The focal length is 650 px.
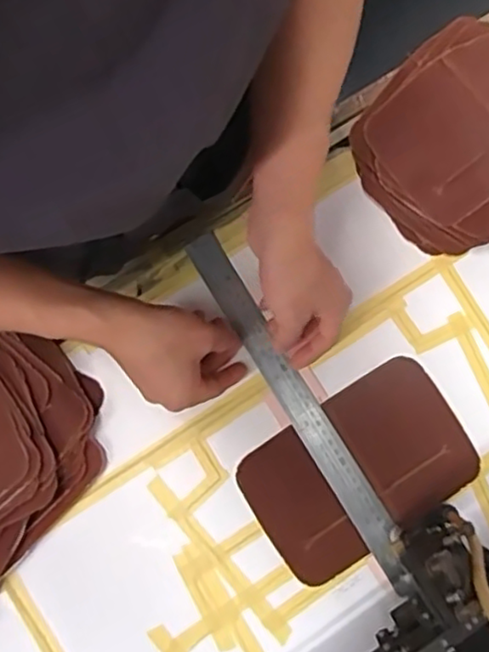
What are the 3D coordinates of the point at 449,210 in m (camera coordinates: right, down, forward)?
(0.186, -0.105, 0.576)

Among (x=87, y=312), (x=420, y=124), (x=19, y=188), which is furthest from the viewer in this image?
(x=420, y=124)

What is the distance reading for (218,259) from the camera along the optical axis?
0.618 m

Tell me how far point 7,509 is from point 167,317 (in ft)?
0.675

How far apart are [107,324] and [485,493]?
36.4 cm

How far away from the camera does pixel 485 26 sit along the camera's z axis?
1.937ft

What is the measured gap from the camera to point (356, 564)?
583 millimetres

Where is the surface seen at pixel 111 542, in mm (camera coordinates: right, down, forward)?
(-113, 186, 591)

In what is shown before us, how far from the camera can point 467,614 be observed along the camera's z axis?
0.403 m

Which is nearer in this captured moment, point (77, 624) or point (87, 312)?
point (87, 312)

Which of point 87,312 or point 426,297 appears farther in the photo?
point 426,297

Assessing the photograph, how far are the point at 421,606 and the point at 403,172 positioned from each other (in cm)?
35.7

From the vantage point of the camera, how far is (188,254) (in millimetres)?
620

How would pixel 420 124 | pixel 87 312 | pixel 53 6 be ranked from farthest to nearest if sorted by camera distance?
pixel 420 124
pixel 87 312
pixel 53 6

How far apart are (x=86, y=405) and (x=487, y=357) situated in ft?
1.197

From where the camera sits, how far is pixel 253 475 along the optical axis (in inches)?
23.42

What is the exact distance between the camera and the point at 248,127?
50.4cm

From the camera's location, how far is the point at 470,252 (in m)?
0.610

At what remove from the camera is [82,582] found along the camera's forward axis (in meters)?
0.586

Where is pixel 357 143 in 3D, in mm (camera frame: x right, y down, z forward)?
(107, -172, 600)

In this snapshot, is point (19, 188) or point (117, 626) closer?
point (19, 188)

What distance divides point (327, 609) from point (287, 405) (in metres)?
0.178

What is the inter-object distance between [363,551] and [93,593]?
0.769 feet
